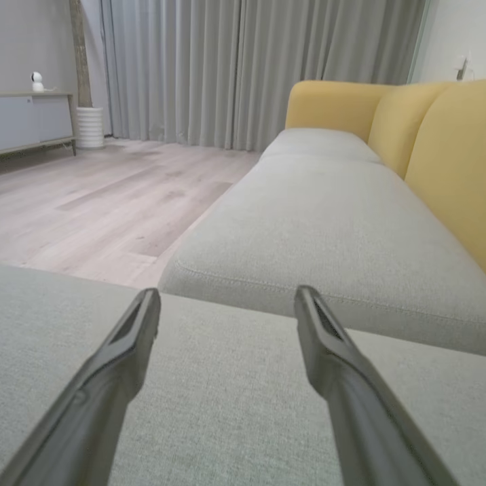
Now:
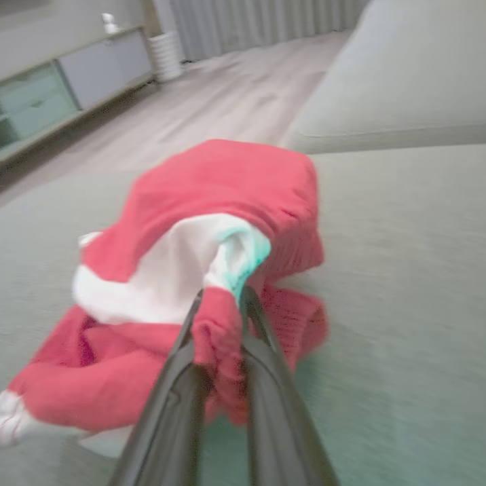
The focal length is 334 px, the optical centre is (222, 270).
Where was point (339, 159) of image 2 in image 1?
[190, 320]
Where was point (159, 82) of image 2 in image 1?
[76, 147]
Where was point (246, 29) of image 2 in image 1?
[172, 126]
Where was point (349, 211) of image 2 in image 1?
[173, 402]
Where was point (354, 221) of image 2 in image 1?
[172, 420]
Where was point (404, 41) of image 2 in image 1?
[283, 195]
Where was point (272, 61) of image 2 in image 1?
[189, 160]
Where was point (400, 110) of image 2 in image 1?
[263, 265]
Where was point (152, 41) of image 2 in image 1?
[78, 110]
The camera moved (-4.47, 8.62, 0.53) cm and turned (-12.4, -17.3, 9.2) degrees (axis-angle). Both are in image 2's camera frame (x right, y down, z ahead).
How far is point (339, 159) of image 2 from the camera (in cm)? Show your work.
In image 1: (190, 320)
Lens distortion: small
Corrected for the turn = (190, 320) rotated by (12.4, 17.3, -9.2) degrees = (294, 244)
Disparity in y = 244 − 159 = 85 px
Pixels from centre = 244 − 270 = -26 px
Depth = (focal length × move down − pixels from centre × move ahead) / disparity = (334 × 8.62 − (-26) × 0.53) / 85 = (2879.08 − (-13.78)) / 85 = 2892.86 / 85 = 34.0 cm
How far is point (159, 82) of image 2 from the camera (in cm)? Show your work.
In image 1: (76, 147)
Lens distortion: small
Corrected for the turn = (76, 147) rotated by (12.4, 17.3, -9.2) degrees = (154, 91)
Disparity in y = 91 − 82 = 9 px, too small to triangulate
Depth ≈ 296.2 cm
